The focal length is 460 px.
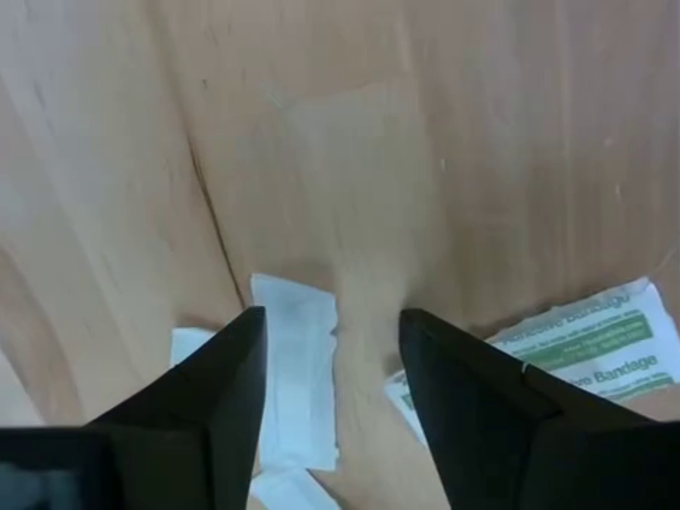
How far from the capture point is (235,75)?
90 millimetres

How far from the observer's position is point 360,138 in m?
0.092

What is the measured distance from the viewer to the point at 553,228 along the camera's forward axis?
9.4cm

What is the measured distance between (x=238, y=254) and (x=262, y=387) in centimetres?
3.1

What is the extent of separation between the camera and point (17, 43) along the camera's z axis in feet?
0.303

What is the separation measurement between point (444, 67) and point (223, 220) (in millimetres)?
55

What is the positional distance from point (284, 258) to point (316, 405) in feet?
0.135

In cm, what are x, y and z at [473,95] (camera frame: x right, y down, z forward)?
(2.4, -2.9, 8.7)

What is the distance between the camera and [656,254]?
0.094 m

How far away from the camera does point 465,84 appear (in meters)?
0.086

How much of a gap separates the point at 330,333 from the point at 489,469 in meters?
0.048

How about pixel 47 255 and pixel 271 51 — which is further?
pixel 47 255

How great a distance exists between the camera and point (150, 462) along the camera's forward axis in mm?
40

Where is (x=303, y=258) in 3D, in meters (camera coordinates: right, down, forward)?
(-0.008, 0.001, 0.103)

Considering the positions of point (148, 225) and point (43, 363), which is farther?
point (43, 363)

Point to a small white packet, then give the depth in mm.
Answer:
(296,371), 115 mm

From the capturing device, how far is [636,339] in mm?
100
